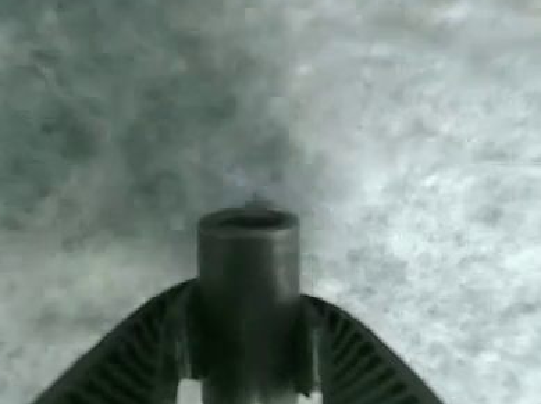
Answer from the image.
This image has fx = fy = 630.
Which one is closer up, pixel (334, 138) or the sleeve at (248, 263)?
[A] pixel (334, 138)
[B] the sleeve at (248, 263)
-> B
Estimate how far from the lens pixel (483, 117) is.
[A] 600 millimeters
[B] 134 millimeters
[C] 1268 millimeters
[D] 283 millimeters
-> B
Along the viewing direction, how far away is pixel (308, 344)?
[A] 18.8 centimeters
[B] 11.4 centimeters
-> B
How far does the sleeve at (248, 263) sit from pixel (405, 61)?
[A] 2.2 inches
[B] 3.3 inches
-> A
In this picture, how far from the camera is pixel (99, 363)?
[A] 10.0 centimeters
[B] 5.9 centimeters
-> A
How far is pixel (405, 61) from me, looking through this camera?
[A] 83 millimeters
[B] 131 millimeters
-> B
